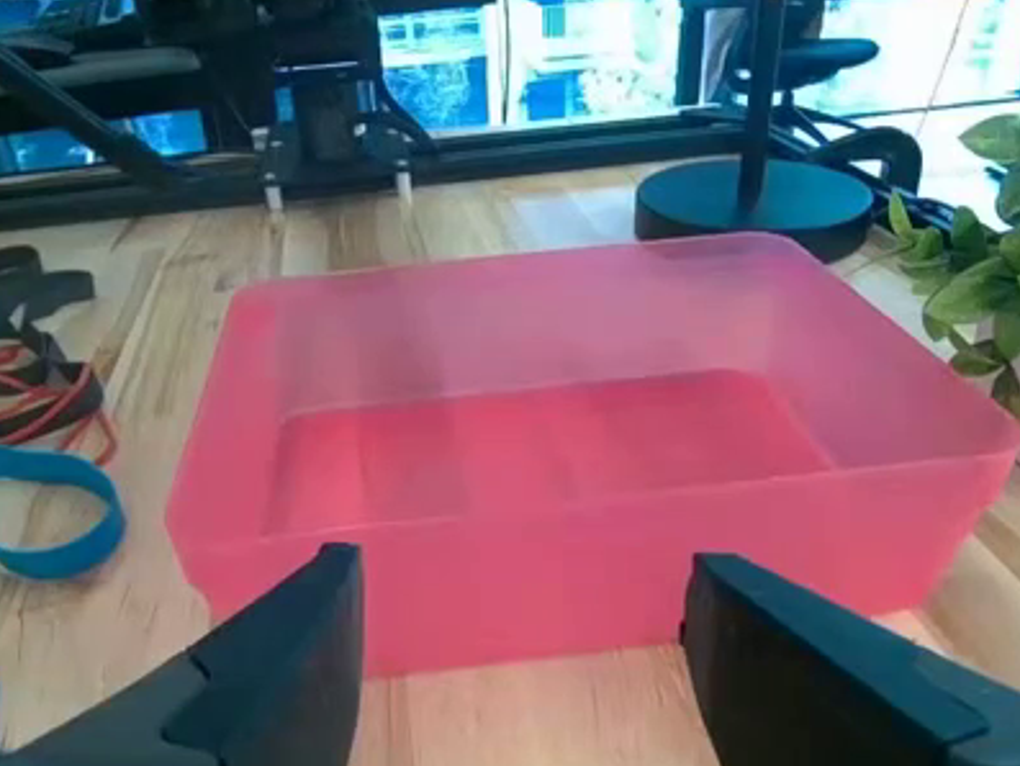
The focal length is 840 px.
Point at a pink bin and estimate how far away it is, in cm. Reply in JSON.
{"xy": [545, 420], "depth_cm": 38.6}
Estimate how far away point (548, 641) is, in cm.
26.3
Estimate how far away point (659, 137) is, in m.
0.734
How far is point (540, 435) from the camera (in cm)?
37.6
